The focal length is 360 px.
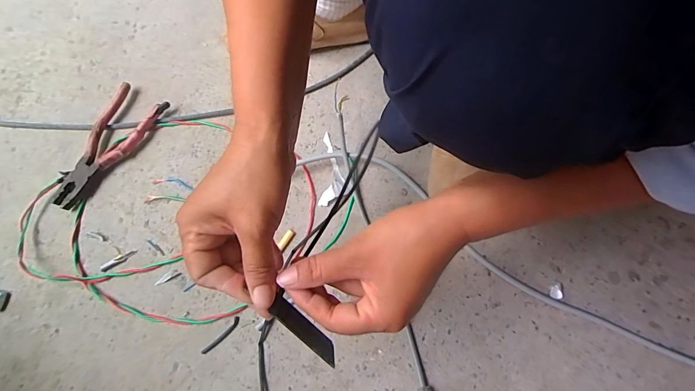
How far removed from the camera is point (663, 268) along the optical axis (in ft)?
1.391

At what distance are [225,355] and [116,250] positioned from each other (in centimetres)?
19.7

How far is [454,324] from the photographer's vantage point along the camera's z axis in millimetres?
416

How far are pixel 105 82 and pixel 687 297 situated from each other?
2.700 ft

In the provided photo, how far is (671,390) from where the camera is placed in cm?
38.5

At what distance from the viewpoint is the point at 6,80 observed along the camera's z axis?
1.825 feet

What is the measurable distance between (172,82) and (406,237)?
0.480 meters

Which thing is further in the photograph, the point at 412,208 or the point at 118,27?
the point at 118,27

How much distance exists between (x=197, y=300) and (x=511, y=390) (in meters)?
0.372

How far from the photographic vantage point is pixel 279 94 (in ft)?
0.835

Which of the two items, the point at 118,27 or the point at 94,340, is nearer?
the point at 94,340

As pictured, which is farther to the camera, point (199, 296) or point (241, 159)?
point (199, 296)

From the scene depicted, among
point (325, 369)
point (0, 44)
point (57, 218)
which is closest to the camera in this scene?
point (325, 369)

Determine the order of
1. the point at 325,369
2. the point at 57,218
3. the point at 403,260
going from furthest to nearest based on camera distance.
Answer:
the point at 57,218 → the point at 325,369 → the point at 403,260

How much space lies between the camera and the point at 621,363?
0.393 metres

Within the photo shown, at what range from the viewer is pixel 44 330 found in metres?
0.435

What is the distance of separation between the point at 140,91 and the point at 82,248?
0.240 m

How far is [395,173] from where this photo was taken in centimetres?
48.4

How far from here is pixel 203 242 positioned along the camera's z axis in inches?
9.93

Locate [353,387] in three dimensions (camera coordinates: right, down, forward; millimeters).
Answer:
(6, 211, 400)

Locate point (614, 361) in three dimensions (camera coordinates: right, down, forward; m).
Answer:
(0.290, 0.180, 0.395)

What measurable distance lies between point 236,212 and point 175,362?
0.283 metres

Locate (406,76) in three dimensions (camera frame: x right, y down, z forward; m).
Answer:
(0.023, -0.047, 0.143)
